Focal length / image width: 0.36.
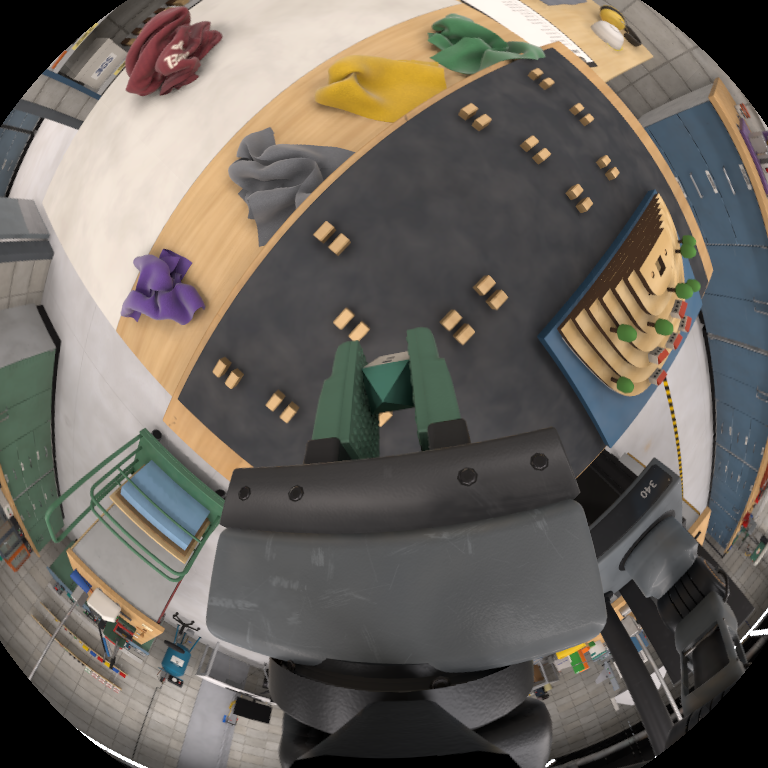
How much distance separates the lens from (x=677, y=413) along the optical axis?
1358 mm

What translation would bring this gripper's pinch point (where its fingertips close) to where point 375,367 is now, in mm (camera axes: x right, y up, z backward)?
(-7, -2, 20)

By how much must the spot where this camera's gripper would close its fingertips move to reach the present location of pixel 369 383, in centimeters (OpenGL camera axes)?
(-0.9, -0.8, 2.7)

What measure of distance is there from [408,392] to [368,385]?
1.6 cm

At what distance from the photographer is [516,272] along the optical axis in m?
0.283

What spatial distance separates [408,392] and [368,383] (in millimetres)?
16

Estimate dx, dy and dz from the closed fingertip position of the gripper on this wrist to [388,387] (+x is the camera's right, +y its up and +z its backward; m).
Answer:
(-0.002, -0.010, 0.034)

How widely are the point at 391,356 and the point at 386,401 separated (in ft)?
0.181

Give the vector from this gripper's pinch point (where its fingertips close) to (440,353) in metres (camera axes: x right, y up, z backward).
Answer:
(0.061, 0.026, -0.180)

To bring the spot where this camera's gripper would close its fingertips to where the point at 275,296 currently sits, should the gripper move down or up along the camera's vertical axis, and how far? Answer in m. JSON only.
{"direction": "up", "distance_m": 0.090}

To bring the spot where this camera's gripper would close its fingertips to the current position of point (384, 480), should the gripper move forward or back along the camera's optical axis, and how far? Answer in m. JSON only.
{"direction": "back", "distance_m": 0.067}

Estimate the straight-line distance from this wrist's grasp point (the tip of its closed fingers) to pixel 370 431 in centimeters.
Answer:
3.5

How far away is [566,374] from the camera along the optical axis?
12.13 inches

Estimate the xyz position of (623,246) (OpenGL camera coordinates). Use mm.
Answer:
(321, 184, -242)

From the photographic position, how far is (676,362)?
1.227 metres

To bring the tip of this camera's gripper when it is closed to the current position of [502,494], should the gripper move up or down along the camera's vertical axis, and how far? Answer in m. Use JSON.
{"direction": "down", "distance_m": 0.033}

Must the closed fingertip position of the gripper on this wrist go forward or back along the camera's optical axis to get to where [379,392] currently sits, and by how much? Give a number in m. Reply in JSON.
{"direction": "back", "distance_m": 0.035}

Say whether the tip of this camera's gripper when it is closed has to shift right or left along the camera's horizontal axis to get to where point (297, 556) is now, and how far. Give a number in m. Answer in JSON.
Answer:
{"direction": "left", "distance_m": 0.023}

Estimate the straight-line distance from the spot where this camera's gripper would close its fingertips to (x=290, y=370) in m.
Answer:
0.215

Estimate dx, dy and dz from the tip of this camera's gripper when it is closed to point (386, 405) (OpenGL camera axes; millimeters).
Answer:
(-3, -16, 32)
